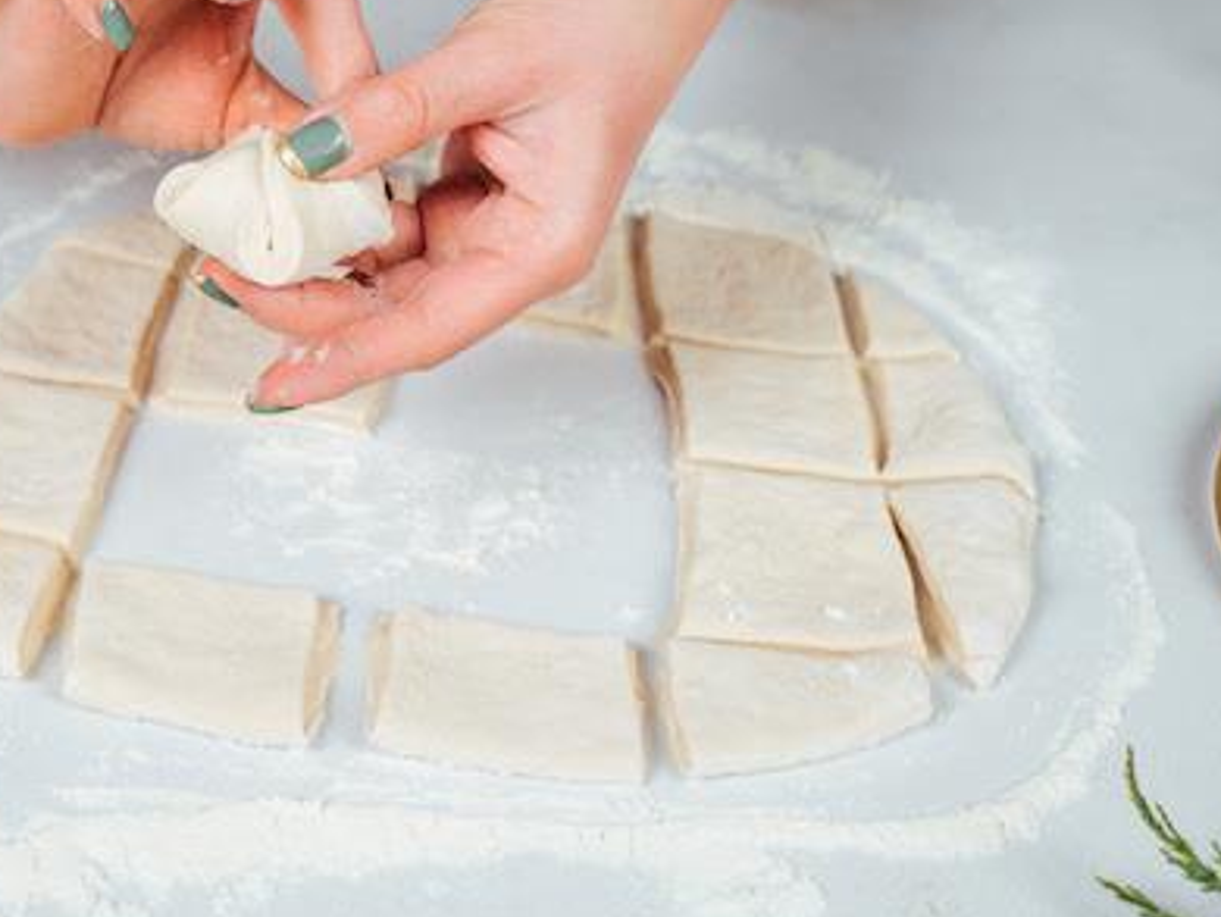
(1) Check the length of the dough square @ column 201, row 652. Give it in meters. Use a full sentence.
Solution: Tip to tip, the dough square @ column 201, row 652 measures about 0.063 meters.
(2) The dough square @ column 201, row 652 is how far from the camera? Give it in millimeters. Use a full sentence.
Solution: The camera sees the dough square @ column 201, row 652 at a depth of 722 millimeters.
